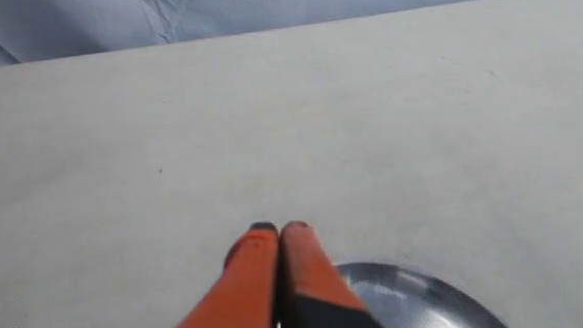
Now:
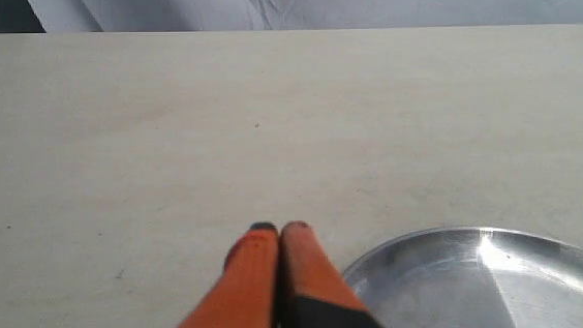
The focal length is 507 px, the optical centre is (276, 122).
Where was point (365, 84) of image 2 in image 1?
[258, 105]
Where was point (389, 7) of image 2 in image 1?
out of view
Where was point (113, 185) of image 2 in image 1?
[33, 261]
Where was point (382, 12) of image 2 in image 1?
[276, 2]
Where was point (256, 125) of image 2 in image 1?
[160, 170]
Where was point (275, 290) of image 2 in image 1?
on the gripper
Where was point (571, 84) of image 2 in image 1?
[433, 83]
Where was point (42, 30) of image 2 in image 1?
out of view
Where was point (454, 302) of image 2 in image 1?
out of view
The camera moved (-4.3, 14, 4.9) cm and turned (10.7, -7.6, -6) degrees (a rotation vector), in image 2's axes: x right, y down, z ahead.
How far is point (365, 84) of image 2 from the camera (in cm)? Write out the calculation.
Same point in image 1: (258, 105)
Lens distortion: small
Without the rotation = (258, 105) rotated by (-10.7, 7.6, 6) degrees = (323, 202)
Parallax in y = 202 - 84 = 118 px
Pixels from centre = 202 - 122 = 80 px
Depth = (focal length * move down - pixels from centre * move ahead) / parallax = (507 * 14 - 80 * 4.9) / 118 = (7098 - 392) / 118 = 6706 / 118 = 56.8 cm
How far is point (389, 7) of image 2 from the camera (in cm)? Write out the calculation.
Same point in image 1: out of view, so can't triangulate
Depth by eye: about 80.6 cm
